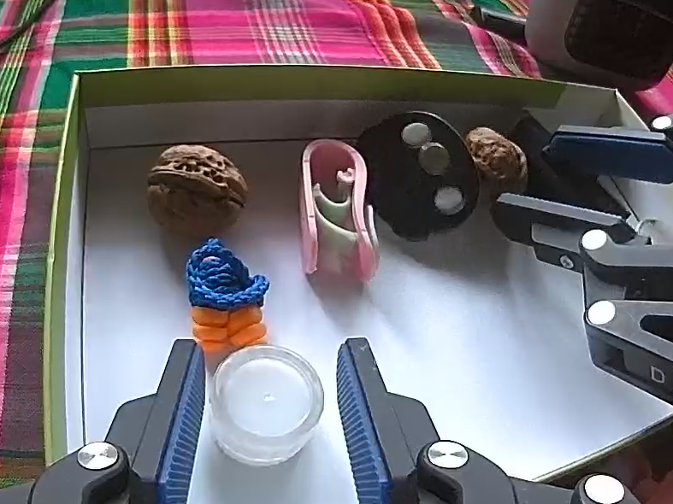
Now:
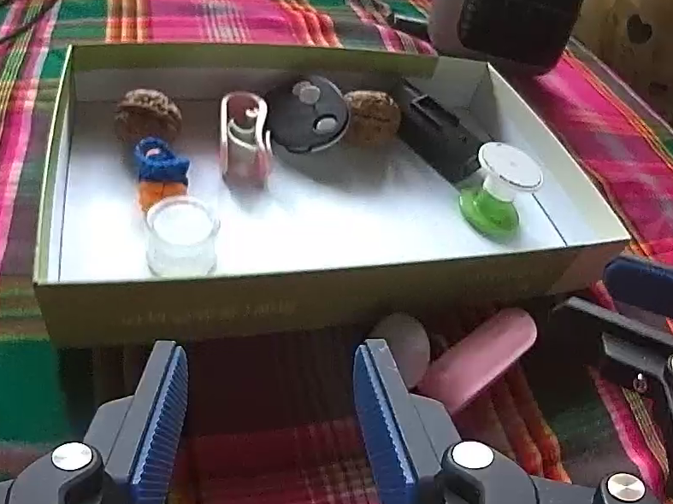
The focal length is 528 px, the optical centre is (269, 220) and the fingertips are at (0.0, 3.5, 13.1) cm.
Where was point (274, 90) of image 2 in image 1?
[369, 132]
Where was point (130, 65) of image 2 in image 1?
[166, 98]
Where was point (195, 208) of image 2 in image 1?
[283, 365]
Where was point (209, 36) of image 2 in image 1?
[266, 43]
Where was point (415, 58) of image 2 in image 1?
[530, 80]
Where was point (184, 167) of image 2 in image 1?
[261, 293]
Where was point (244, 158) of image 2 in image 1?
[338, 246]
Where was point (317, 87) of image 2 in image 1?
[431, 134]
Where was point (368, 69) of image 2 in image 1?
[483, 99]
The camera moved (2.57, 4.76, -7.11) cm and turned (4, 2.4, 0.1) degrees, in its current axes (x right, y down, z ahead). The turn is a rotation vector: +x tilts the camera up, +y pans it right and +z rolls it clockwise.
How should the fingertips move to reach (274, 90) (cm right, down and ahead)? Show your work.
Same point in image 1: (369, 132)
Lens distortion: small
Without the rotation = (369, 132) rotated by (-4, -2.4, -0.1) degrees = (345, 170)
Parallax in y = 170 − 90 = 80 px
Pixels from centre = 170 − 220 = -50 px
Depth = (focal length × move down − pixels from centre × move ahead) ÷ parallax = (528 × 4.76 − (-50) × (-7.11)) ÷ 80 = (2513.28 − 355.5) ÷ 80 = 2157.78 ÷ 80 = 27.0 cm
Right of the camera = (x − centre x) × depth ÷ focal length = (274 − 269) × 27.0 ÷ 528 = 0.3 cm
Down from the camera = (y − centre y) × depth ÷ focal length = (90 − 220) × 27.0 ÷ 528 = -6.6 cm
Offset = (right, down, depth) − fingertips = (0.3, -6.6, 27.0) − (0.0, 3.5, 13.1) = (0.3, -10.1, 13.9) cm
If I closed now, would that point be between the fingertips? no
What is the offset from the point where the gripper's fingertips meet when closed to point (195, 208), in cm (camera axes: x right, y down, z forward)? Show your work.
Same point in image 1: (283, 365)
Lens distortion: small
Without the rotation = (283, 365) rotated by (-4, -2.4, -0.1) degrees = (261, 405)
Parallax in y = 405 − 208 = 197 px
Pixels from centre = 405 − 220 = 185 px
Depth = (focal length × move down − pixels from centre × move ahead) ÷ parallax = (528 × 4.76 − 185 × (-7.11)) ÷ 197 = (2513.28 − (-1315.35)) ÷ 197 = 3828.63 ÷ 197 = 19.4 cm
Right of the camera = (x − centre x) × depth ÷ focal length = (195 − 269) × 19.4 ÷ 528 = -2.7 cm
Down from the camera = (y − centre y) × depth ÷ focal length = (208 − 220) × 19.4 ÷ 528 = -0.4 cm
Offset = (right, down, depth) − fingertips = (-2.7, -0.4, 19.4) − (0.0, 3.5, 13.1) = (-2.7, -3.9, 6.3) cm
If I closed now, would that point be between the fingertips? no
